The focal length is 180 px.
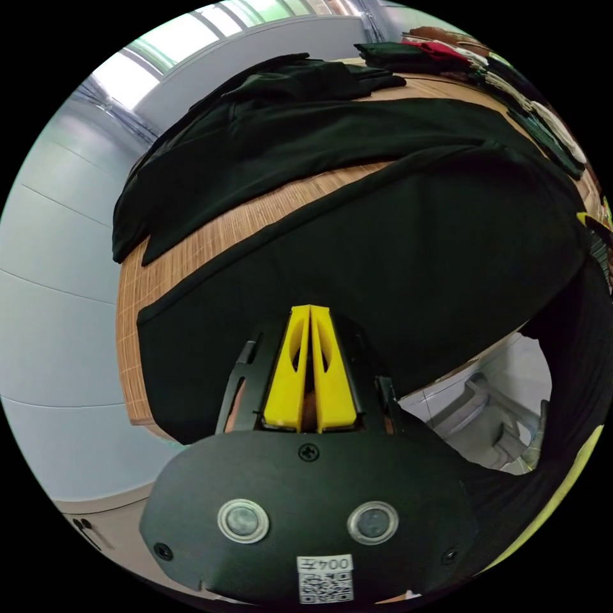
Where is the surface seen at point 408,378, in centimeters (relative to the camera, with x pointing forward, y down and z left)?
(17.5, 7.4, -11.2)

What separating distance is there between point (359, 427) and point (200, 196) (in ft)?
1.597

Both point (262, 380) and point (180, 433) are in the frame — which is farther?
point (180, 433)

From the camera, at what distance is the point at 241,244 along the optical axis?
0.254 metres

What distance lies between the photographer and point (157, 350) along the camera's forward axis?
0.278 m

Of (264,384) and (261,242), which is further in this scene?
(261,242)

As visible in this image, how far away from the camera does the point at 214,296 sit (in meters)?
0.252

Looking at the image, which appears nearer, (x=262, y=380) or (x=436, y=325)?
(x=262, y=380)

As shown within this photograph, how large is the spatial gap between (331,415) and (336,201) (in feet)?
0.814

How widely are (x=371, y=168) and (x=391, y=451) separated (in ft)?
1.113

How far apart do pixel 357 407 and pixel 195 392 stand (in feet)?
0.933

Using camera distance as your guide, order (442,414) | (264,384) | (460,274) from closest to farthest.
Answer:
(264,384), (460,274), (442,414)

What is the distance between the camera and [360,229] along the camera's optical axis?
20.4 centimetres

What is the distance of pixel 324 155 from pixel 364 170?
76 mm

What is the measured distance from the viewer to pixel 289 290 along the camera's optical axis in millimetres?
218

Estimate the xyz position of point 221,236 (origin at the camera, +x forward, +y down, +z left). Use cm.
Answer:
(28.9, -13.9, 16.0)

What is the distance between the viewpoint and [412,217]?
18.5 centimetres

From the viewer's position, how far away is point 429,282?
0.173 meters

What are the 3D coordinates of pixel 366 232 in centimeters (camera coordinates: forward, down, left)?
(20.1, -9.8, -7.2)

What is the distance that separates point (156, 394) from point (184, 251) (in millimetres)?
305

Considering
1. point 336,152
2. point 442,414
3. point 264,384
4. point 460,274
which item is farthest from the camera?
point 442,414

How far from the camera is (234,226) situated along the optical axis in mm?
283

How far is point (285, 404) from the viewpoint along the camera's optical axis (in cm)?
6.5
